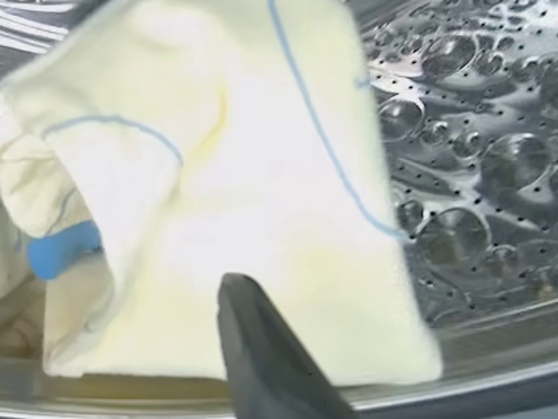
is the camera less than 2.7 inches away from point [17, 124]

Nope.

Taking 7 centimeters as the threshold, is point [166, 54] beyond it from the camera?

Yep.

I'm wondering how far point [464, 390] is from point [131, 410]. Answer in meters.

About 0.090 meters apart.

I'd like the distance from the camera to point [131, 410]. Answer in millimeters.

I'd estimate 190 millimeters.

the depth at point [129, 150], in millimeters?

Point [129, 150] sits about 136 millimeters away.

